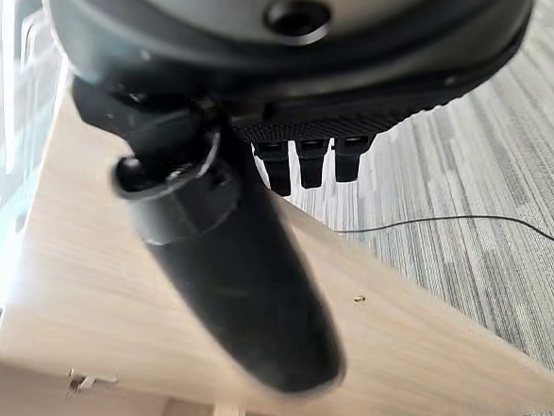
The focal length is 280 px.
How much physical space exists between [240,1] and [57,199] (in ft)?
0.29

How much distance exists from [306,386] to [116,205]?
0.270ft

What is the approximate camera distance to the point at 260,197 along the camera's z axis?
0.07 metres

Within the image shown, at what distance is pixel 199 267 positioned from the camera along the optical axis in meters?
0.06

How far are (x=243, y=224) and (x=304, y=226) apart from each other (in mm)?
50

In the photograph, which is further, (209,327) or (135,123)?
(209,327)

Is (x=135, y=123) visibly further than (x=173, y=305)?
No

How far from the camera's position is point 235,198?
0.06 metres

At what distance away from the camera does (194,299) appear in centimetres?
6.9

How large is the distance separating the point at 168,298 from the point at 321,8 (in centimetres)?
14.1

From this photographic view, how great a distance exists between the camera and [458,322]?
17.5cm

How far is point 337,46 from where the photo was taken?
0.155ft

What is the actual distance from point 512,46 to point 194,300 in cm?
8.4

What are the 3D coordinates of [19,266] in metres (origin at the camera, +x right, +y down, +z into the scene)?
(-0.112, 0.026, 0.123)

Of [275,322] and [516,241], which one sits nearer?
[275,322]

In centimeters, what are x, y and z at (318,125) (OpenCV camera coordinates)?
(0.9, -1.9, 6.7)

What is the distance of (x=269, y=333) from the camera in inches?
2.90

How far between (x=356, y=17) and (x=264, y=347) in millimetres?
74

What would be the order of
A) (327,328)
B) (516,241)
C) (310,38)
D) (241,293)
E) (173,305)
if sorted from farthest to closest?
(516,241) → (173,305) → (327,328) → (241,293) → (310,38)

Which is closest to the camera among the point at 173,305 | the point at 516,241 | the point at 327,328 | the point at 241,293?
the point at 241,293

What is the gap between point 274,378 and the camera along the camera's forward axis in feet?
0.27

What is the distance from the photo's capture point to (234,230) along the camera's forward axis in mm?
62

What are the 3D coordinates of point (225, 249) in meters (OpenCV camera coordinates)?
(-0.012, 0.009, 0.063)
